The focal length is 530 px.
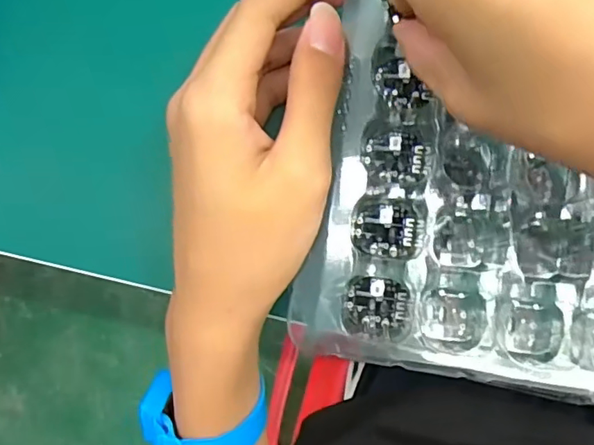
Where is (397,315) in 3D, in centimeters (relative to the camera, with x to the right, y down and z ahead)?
(4.3, 3.9, 22.7)

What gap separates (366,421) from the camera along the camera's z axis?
372mm

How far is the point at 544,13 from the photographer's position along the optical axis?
13.0cm

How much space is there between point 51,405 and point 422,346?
90.2 cm

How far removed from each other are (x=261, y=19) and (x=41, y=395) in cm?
93.1

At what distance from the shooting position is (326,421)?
397 mm

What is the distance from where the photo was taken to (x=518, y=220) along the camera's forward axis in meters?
0.23

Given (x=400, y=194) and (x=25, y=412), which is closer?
(x=400, y=194)

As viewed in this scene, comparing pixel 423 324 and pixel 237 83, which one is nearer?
pixel 237 83

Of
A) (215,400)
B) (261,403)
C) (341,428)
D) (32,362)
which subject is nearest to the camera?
(215,400)

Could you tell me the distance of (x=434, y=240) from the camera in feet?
0.76

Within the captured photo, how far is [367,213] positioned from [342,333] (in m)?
0.05

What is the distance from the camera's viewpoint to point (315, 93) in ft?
0.66

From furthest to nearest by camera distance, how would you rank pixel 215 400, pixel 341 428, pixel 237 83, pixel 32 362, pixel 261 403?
pixel 32 362 > pixel 341 428 > pixel 261 403 > pixel 215 400 > pixel 237 83

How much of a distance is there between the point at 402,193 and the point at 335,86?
0.06 m

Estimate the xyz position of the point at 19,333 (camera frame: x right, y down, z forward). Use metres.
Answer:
(-0.483, 0.194, 0.902)

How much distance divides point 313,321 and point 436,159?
8.7 centimetres

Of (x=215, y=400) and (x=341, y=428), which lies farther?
(x=341, y=428)

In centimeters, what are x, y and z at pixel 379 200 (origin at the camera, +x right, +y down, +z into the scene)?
(3.6, -0.9, 23.3)

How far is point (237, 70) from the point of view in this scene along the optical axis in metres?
0.20

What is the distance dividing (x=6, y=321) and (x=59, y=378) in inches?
5.37

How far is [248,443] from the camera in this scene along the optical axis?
0.24m

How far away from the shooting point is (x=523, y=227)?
0.24m
